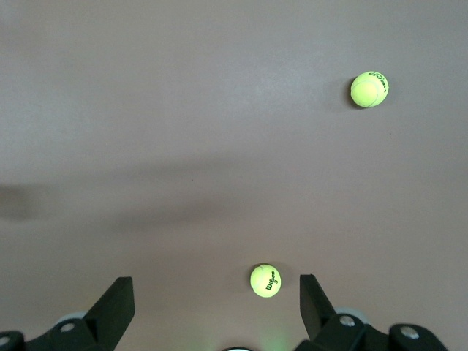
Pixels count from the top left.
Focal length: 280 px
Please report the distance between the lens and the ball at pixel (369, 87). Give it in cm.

52.7 centimetres

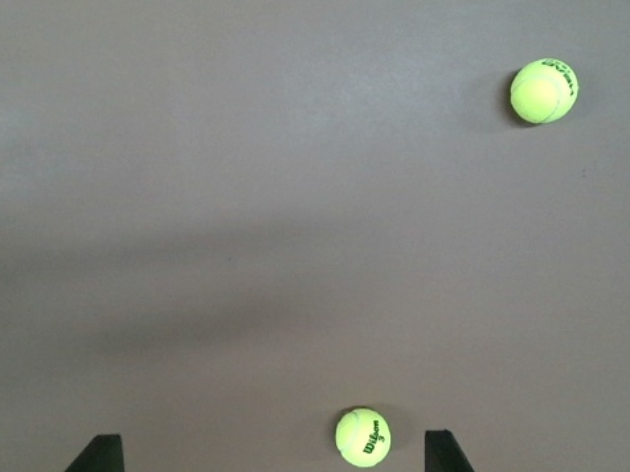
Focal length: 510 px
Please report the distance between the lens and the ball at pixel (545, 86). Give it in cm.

53.0 centimetres

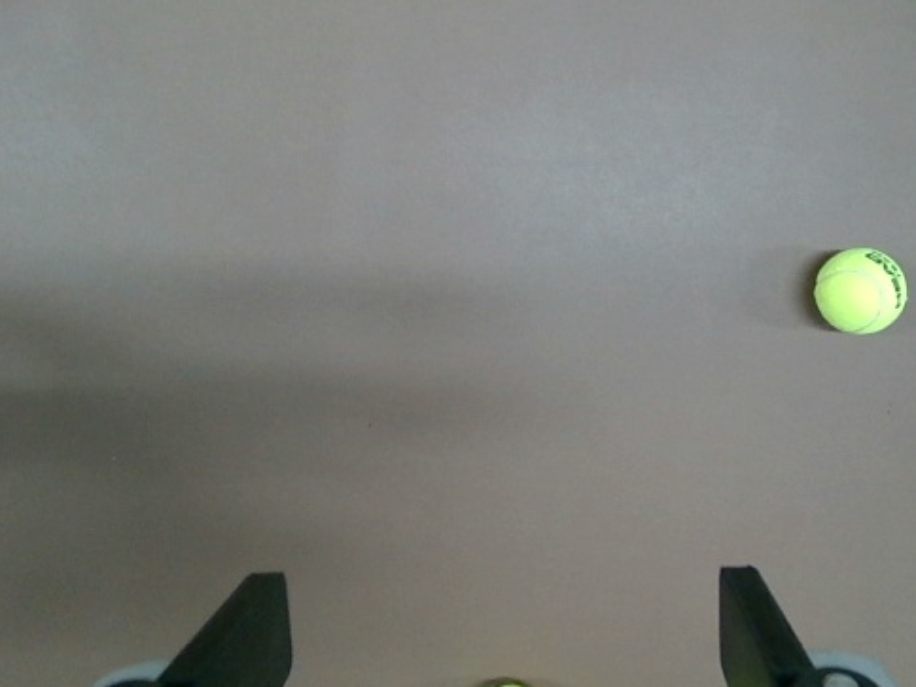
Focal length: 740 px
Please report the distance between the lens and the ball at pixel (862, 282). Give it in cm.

54.9 centimetres

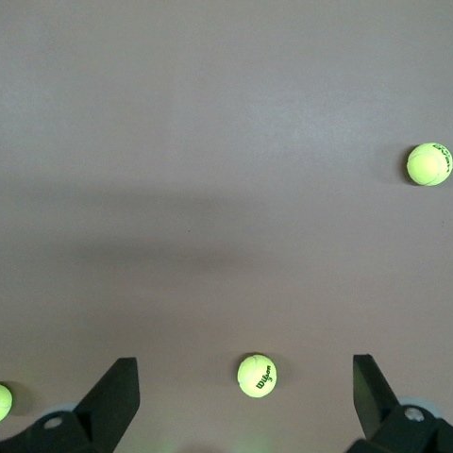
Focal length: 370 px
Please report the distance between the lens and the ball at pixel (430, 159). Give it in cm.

55.2 centimetres

